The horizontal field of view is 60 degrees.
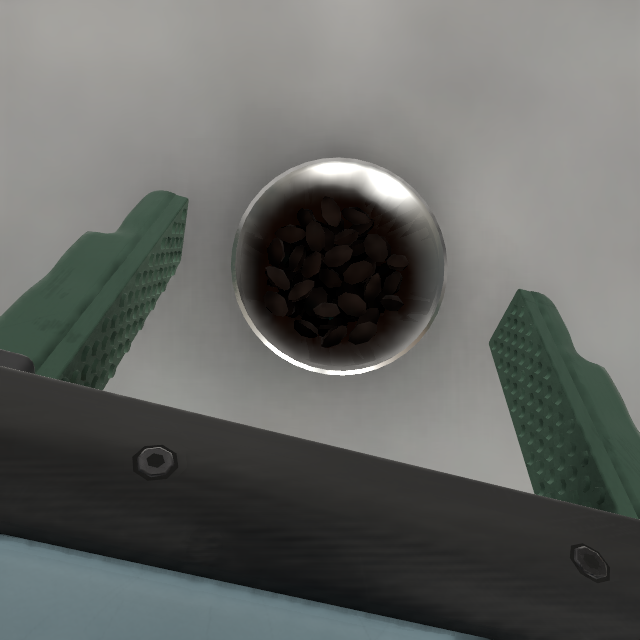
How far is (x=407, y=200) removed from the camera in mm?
155

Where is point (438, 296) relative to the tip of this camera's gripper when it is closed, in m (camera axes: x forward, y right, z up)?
(0.001, 0.025, -0.006)

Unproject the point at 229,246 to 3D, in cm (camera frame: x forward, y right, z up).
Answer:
(18.3, -3.0, 2.4)

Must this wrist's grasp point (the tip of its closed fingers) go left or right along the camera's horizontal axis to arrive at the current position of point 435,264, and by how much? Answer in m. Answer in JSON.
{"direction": "right", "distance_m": 0.025}

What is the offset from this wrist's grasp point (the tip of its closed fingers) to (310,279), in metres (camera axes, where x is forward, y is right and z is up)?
(0.020, -0.011, 0.000)

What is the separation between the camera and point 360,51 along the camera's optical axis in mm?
189

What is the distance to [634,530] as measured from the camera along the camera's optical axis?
0.226 feet

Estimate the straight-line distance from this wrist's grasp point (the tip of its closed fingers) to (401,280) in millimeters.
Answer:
21

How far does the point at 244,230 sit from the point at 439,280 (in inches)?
2.19

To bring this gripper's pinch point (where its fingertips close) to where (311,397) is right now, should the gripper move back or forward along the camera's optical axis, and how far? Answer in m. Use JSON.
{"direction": "forward", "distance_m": 0.032}

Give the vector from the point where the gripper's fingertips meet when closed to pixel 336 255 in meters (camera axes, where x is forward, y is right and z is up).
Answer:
(0.009, -0.003, 0.006)

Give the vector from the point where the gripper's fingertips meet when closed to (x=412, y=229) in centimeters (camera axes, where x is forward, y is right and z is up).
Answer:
(0.8, 1.9, 1.4)

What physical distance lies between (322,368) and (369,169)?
56mm

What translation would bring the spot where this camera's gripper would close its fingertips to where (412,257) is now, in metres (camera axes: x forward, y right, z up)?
(0.012, 0.020, 0.006)

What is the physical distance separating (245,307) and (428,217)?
57 mm

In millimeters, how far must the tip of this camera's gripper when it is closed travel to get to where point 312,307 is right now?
18

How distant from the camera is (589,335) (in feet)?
0.637

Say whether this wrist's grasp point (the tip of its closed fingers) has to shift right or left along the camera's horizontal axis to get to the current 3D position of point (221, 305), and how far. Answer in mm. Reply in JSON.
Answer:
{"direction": "left", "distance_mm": 40}

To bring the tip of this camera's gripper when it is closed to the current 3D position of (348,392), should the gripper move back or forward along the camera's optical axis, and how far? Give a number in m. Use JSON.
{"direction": "forward", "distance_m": 0.033}

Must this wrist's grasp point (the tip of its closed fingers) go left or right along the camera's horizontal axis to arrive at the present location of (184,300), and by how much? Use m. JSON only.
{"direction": "left", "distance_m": 0.052}
